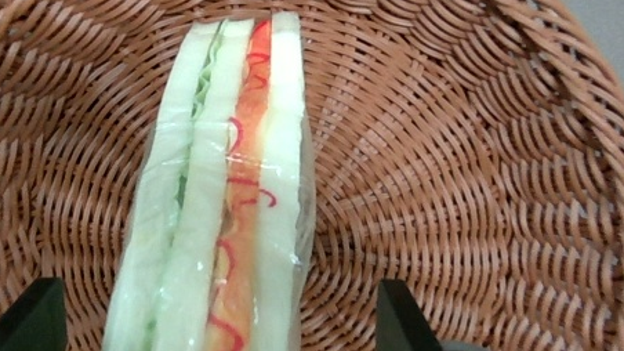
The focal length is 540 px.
Operator: Give the fingertip-relative position of the basket seen at <482, 125>, gripper frame. (Unit: millimetres) Number only. Use signs: + is left and up and forward.
Robot: -108, +36, +77
Operator: move needed by the fingertips to reach the sandwich seen at <228, 192>, gripper frame
(Unit: millimetres) Number only. Use signs: + is left and up and forward.
Robot: -1, +30, +0
